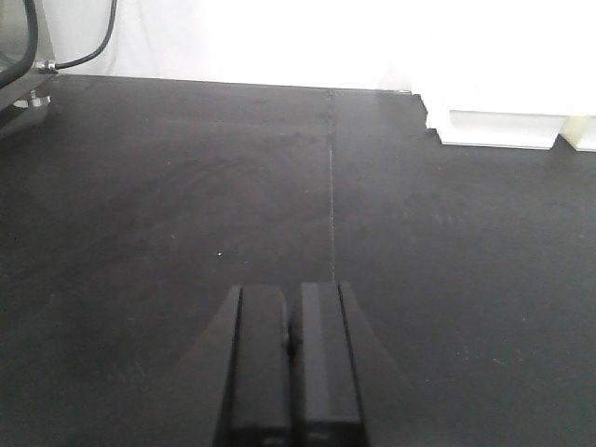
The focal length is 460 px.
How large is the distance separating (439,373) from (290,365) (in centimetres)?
22.9

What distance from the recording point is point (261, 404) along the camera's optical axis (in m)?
0.07

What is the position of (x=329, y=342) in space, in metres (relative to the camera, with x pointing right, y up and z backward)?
(0.008, -0.027, -0.089)

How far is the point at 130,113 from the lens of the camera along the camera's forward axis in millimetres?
626

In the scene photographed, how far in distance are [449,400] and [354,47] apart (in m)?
0.58

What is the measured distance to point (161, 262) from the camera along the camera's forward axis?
1.198 feet

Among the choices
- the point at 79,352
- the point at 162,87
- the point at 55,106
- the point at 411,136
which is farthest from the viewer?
the point at 162,87

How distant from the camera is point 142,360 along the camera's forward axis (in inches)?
11.21

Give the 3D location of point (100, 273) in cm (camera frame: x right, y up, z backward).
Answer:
(-14.4, -5.5, -35.2)

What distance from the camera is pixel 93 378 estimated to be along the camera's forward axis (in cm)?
27.3

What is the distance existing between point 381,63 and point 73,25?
1.600ft

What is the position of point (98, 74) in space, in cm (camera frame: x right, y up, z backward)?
(-31.3, 20.9, -76.1)

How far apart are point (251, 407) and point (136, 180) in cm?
43.1

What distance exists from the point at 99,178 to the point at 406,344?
0.34 m

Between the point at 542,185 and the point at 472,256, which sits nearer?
the point at 472,256

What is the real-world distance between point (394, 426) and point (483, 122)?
535 millimetres

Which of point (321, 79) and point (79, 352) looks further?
point (321, 79)

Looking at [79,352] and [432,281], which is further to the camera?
[432,281]

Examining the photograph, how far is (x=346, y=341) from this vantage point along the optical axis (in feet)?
0.29

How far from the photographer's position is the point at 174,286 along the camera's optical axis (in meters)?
0.34

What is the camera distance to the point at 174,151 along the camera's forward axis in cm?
53.6

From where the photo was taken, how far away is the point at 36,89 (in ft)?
2.14

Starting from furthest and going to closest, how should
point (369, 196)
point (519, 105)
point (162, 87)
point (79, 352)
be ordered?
point (162, 87) → point (519, 105) → point (369, 196) → point (79, 352)
